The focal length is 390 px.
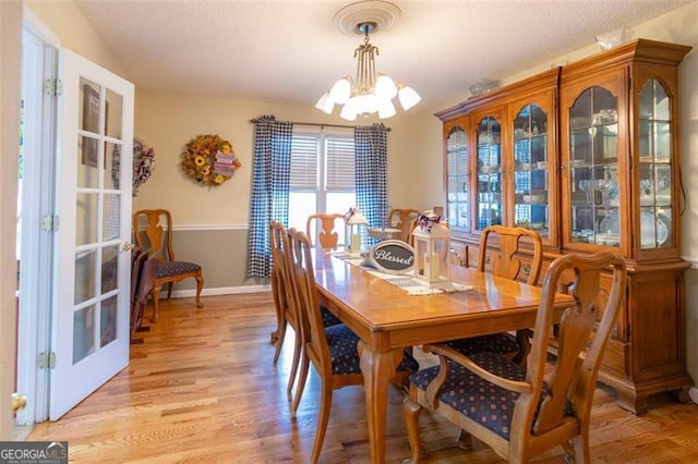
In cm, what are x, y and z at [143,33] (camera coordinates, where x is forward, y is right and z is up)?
(280, -147, 142)

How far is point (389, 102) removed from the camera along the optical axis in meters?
2.44

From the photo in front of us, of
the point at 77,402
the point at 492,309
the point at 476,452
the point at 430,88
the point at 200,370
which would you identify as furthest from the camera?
the point at 430,88

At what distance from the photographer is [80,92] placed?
2227 millimetres

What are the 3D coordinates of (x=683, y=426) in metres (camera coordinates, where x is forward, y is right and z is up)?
(2.06, 1.76, -1.02)

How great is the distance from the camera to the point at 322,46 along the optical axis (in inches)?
117

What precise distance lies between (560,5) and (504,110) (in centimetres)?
83

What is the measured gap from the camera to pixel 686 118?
2.33m

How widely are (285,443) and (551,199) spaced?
227cm

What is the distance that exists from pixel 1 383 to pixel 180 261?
3991mm

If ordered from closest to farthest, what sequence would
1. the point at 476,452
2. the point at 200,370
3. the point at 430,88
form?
the point at 476,452, the point at 200,370, the point at 430,88

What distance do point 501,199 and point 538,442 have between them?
227 cm

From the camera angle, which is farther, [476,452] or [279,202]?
[279,202]

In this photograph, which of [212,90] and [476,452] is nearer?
[476,452]

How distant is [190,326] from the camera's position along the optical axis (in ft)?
11.9

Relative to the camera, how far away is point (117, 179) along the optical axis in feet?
8.55

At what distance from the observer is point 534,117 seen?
2.88m

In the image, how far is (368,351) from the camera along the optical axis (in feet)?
4.81

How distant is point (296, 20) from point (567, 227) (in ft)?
7.42

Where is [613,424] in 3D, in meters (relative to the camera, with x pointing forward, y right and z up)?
(2.08, 1.40, -1.02)

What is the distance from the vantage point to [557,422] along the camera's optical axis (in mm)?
1301

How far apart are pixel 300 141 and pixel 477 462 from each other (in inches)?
160
